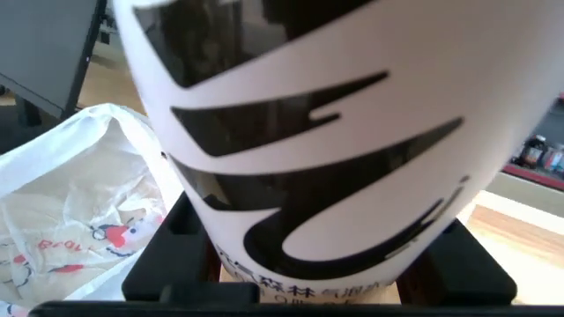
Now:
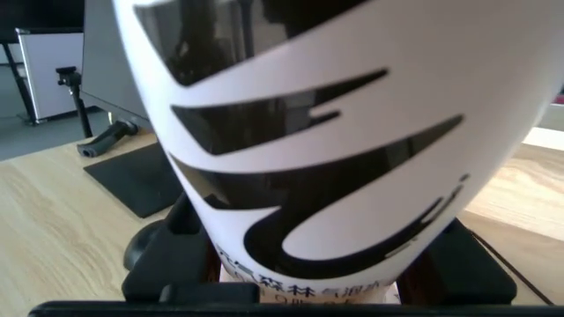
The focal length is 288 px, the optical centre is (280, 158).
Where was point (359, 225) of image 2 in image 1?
moved
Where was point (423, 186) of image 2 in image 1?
on the gripper
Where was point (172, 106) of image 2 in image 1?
on the gripper
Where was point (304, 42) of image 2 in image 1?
moved
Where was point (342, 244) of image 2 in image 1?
moved
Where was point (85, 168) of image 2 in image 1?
out of view
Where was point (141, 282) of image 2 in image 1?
on the gripper
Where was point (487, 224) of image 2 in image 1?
hidden
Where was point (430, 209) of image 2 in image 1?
on the gripper
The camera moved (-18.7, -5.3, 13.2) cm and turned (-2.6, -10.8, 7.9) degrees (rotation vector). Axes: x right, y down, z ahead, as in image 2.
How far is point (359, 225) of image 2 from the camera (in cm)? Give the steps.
In image 1: it moved, so can't triangulate
Depth ≈ 5.5 cm
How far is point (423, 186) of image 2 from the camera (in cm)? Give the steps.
In image 1: it moves with the camera, so can't triangulate
Depth ≈ 5.0 cm
